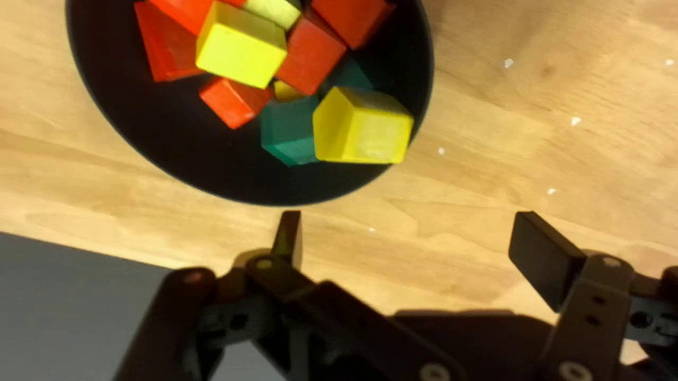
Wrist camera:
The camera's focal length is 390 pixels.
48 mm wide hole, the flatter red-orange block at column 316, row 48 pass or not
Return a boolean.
true

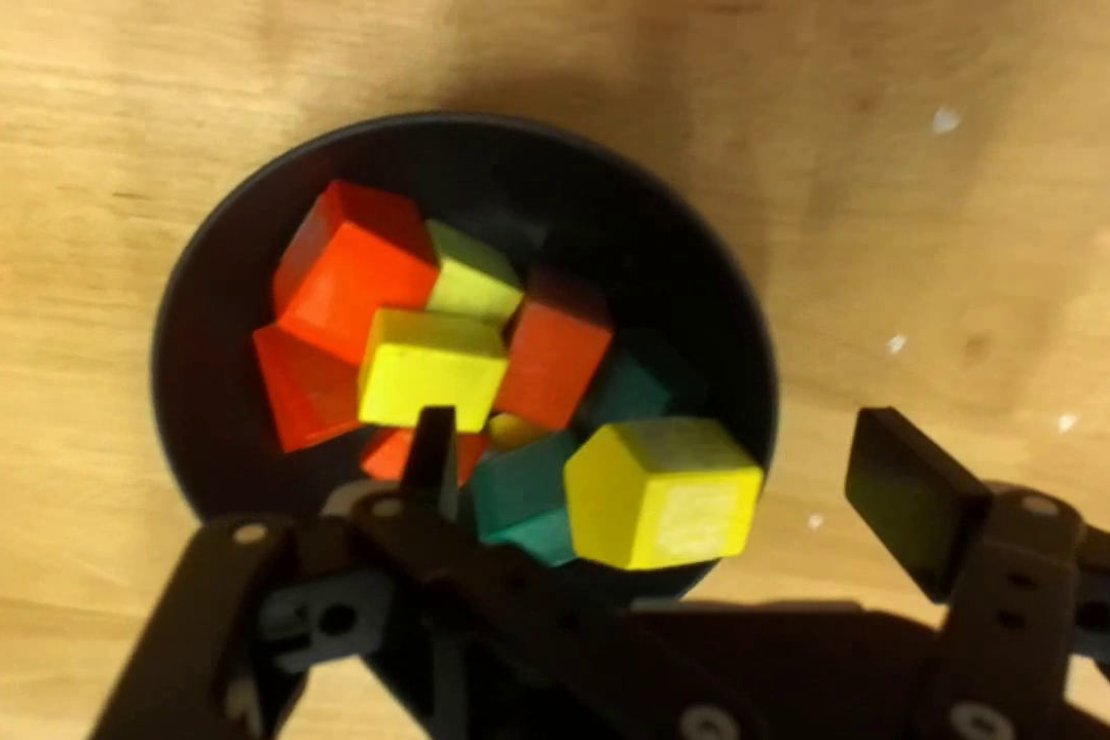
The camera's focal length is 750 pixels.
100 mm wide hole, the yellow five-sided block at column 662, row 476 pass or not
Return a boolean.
true

